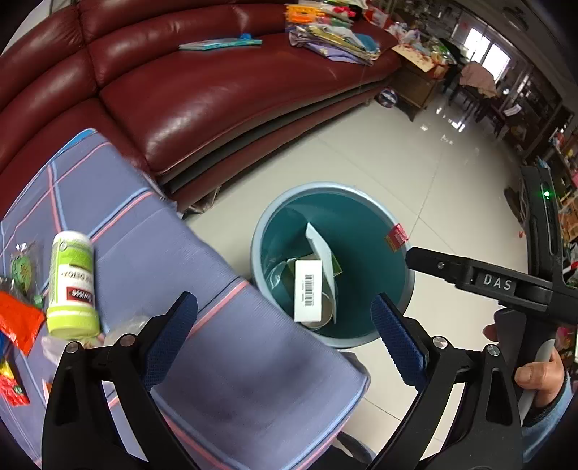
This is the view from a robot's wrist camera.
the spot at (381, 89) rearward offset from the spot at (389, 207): 12.0 inches
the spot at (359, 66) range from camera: 29.3 inches
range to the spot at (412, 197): 38.1 inches
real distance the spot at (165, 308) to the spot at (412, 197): 44.4 inches
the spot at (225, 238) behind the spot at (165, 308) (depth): 22.3 inches
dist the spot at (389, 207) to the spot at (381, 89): 38.5 inches
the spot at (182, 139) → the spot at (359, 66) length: 33.9 inches
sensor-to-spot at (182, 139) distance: 16.1 inches
